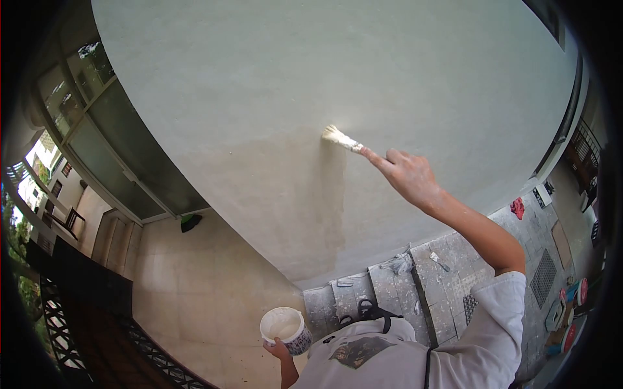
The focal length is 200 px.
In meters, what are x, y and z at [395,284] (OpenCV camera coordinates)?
(0.649, 0.682, 1.285)

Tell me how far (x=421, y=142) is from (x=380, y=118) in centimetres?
16.2

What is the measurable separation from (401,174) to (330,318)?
5.509 ft

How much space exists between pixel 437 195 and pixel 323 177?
0.29m

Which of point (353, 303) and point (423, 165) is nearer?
point (423, 165)

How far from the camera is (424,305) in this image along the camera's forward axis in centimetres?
108.6

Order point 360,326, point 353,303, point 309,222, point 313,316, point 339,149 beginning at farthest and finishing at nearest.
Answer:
point 313,316 > point 353,303 > point 309,222 > point 360,326 > point 339,149

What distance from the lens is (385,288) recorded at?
4.224 feet

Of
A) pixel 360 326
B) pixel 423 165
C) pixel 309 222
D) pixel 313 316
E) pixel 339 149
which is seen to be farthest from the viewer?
pixel 313 316

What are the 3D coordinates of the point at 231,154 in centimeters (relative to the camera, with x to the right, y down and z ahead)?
(-16.1, -8.3, 38.7)

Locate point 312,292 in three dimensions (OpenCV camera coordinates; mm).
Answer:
(32, 911, 1701)

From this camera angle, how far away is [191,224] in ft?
8.66

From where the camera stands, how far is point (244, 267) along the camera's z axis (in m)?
2.18

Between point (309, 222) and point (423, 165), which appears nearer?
point (423, 165)

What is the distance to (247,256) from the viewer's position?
7.332 feet

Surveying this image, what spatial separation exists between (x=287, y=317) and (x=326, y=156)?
2.555 feet

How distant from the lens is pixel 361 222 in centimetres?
76.7

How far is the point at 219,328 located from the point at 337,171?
8.204 ft

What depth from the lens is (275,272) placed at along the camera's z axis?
2092mm

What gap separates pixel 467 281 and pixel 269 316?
1.40 meters

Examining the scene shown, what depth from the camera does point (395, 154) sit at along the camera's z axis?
298mm

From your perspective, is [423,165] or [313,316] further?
[313,316]

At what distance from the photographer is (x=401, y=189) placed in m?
0.29
